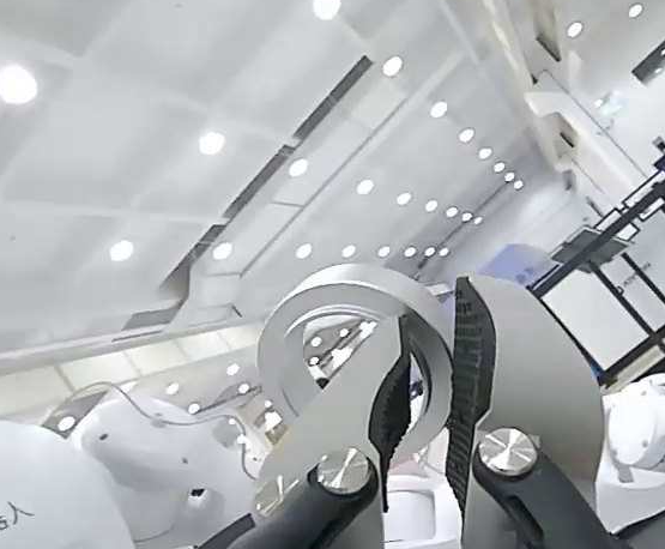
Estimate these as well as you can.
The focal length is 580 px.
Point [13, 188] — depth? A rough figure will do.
377 cm
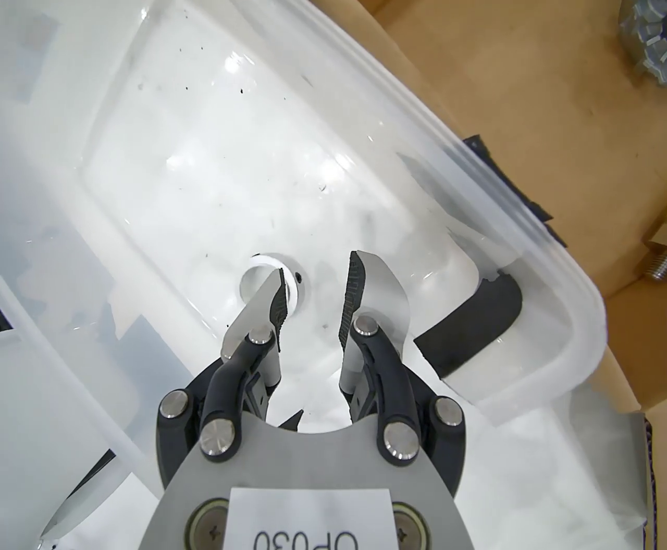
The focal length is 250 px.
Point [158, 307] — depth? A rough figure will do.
22 cm
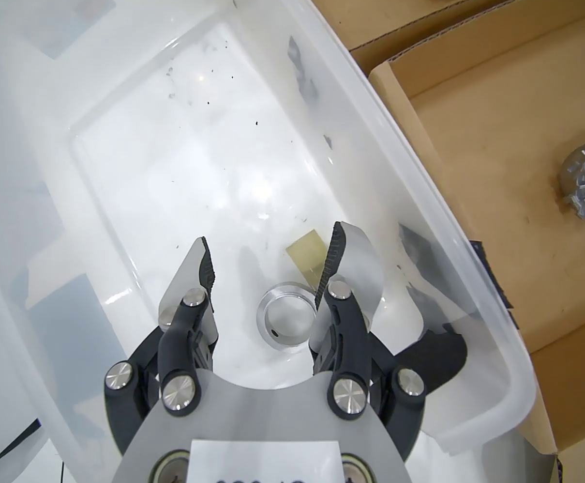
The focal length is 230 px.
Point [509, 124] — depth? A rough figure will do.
16 cm
